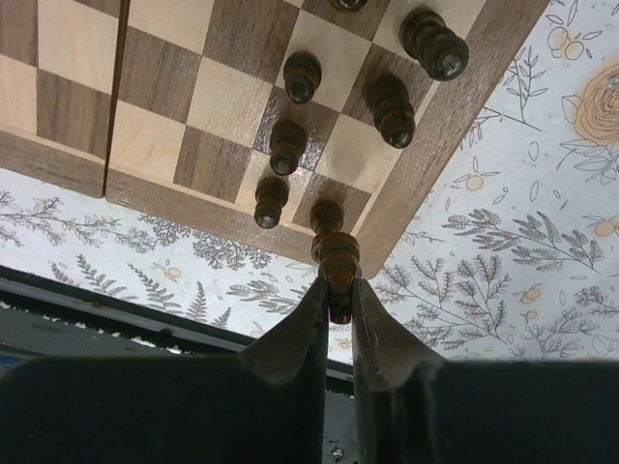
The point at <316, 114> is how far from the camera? roughly 17.9 centimetres
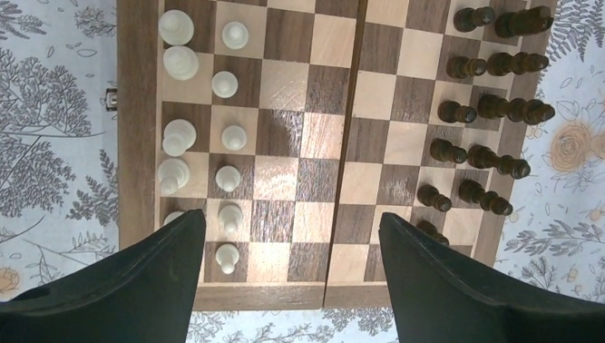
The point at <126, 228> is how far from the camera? roughly 25.0 centimetres
